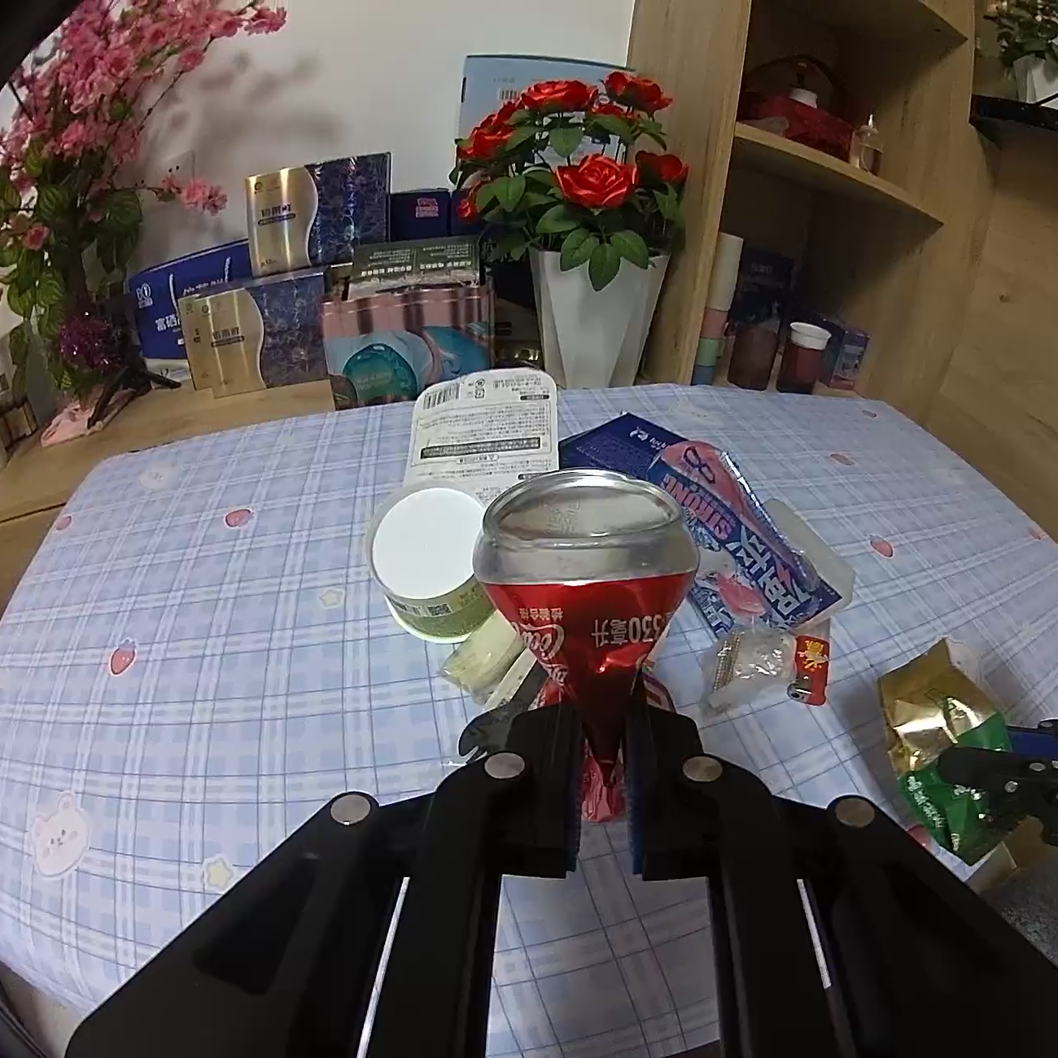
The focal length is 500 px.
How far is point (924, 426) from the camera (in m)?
0.782
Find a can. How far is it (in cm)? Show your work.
Pixel: (587, 560)
Opposite edges: (531, 650), (694, 545)
Span in the image = sqrt((694 - 531)^2 + (650 - 545)^2) = 194 px
Real span: about 4.2 cm
Distance from the camera = focal length * real span / span in the image = 500 * 4.2 / 194 = 10.8 cm
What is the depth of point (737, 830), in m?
0.064
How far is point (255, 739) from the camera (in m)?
0.208
